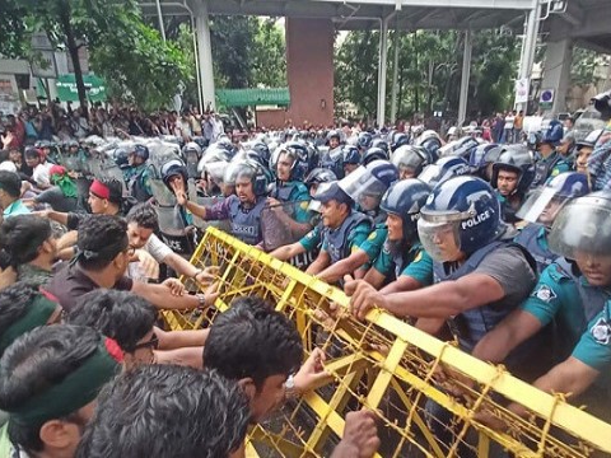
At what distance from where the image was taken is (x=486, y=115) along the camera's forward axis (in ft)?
101

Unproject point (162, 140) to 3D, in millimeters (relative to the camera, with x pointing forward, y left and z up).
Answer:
(10221, 3326, 2057)

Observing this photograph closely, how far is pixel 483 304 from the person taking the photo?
2.05 meters

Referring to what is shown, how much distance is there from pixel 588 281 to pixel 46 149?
34.4 feet

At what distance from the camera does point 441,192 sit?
2.40 meters

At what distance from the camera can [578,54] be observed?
3836cm

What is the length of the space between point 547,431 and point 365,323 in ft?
3.09

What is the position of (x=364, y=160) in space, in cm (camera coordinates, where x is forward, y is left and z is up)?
(674, -91, 105)

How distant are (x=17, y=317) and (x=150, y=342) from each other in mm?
531

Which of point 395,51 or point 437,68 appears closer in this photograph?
point 395,51

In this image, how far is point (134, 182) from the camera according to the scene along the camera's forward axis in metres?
6.91

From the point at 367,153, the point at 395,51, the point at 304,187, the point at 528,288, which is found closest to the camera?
the point at 528,288

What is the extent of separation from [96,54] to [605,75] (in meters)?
42.5

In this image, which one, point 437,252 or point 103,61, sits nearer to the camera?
point 437,252

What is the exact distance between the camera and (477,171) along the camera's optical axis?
213 inches

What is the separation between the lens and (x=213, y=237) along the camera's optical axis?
153 inches

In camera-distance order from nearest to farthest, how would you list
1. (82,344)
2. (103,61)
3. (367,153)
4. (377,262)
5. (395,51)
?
(82,344) → (377,262) → (367,153) → (103,61) → (395,51)

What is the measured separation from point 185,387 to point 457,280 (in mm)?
1420

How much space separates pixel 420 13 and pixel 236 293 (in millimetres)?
23895

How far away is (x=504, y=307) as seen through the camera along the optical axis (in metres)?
2.16

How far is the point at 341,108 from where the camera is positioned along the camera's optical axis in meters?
34.1

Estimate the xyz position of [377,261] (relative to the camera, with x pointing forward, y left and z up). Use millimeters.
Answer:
(3438, -563, -254)

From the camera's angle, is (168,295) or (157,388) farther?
(168,295)
